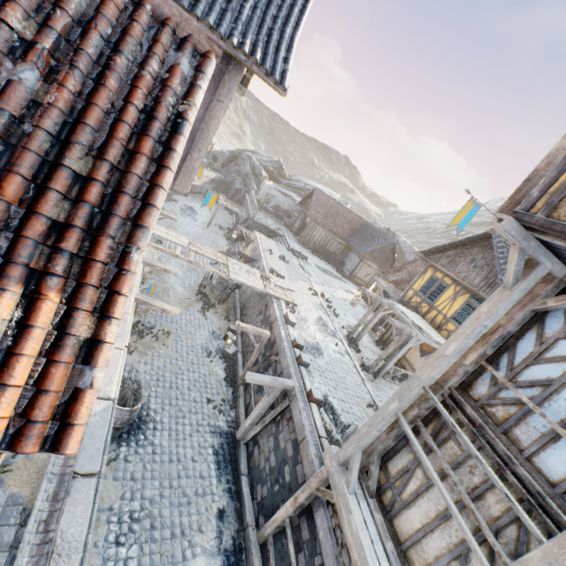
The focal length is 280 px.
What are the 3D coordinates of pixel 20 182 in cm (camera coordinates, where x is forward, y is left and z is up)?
(199, 185, 71)

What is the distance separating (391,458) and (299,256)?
66.3 ft

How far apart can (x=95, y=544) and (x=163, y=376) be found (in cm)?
543

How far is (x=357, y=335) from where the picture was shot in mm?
16312

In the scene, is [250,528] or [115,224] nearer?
[115,224]

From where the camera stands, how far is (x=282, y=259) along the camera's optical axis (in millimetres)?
22531

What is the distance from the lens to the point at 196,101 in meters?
2.81

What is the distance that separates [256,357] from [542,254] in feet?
35.7

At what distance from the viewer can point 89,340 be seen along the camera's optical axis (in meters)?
2.14

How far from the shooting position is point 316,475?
269 inches

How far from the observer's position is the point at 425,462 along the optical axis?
4945 mm

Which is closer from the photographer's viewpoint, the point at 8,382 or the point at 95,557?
the point at 8,382

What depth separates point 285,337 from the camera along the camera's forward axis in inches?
481

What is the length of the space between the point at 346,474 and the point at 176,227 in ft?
76.0

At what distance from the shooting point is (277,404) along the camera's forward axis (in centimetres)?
1022

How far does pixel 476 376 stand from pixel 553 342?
1393mm

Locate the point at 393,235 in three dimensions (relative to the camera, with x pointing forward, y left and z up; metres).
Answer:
(49.12, -19.27, 8.21)

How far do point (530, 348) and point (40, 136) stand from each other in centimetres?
727

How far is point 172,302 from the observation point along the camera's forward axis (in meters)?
15.5

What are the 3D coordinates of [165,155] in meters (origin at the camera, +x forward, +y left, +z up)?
(2.58, 1.07, 1.17)

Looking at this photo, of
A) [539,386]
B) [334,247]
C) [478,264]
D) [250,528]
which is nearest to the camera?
[539,386]

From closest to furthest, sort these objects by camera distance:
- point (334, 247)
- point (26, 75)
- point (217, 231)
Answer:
point (26, 75), point (217, 231), point (334, 247)

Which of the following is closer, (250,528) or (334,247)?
(250,528)
